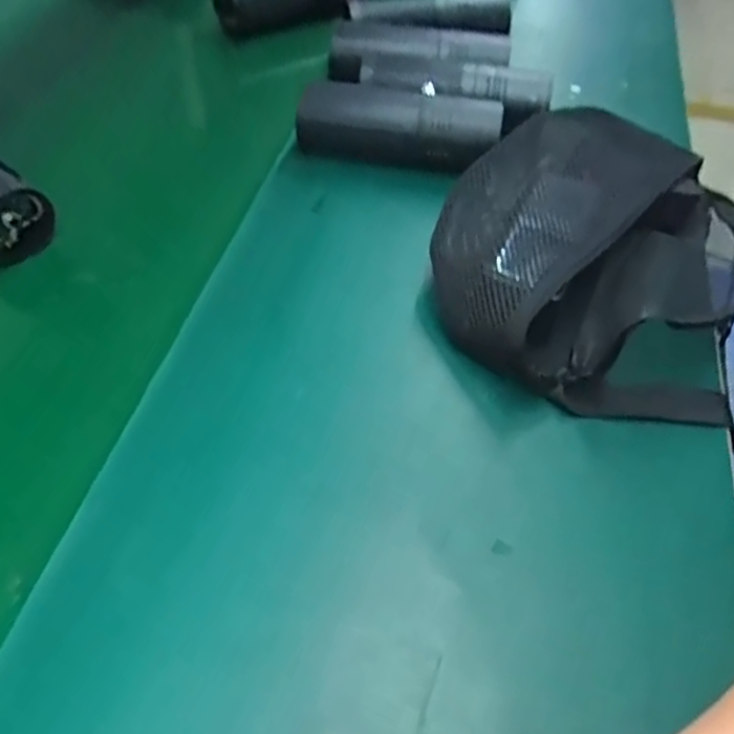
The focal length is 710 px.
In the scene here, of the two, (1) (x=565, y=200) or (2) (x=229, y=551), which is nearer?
(2) (x=229, y=551)

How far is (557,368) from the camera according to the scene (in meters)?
0.438

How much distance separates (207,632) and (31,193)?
344 millimetres

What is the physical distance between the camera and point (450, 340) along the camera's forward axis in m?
0.463

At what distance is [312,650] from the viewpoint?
0.334 m

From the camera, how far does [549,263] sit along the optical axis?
1.457ft

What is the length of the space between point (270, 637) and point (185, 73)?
616 millimetres

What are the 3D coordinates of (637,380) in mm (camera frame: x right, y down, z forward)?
(163, 8, 430)

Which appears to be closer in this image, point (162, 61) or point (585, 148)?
point (585, 148)

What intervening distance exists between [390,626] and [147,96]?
25.42 inches

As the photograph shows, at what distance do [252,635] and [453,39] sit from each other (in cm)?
53.1

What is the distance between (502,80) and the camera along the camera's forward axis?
596 millimetres

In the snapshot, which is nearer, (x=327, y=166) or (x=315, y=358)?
(x=315, y=358)

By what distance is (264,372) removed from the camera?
1.487 ft

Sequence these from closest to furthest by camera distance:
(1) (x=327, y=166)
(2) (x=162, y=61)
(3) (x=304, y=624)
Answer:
(3) (x=304, y=624) → (1) (x=327, y=166) → (2) (x=162, y=61)

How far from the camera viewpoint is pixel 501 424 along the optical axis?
435 mm

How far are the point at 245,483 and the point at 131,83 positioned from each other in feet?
1.853

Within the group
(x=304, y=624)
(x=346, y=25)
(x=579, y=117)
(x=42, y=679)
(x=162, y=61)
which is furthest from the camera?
(x=162, y=61)

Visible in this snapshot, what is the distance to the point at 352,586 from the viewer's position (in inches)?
14.32

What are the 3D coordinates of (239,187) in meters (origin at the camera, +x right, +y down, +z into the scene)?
(-0.107, -0.151, 0.600)

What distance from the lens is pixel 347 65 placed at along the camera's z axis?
0.621 m

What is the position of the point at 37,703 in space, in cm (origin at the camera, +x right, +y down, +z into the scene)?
(-13.9, 14.2, 30.1)

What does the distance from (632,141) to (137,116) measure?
52.6 centimetres
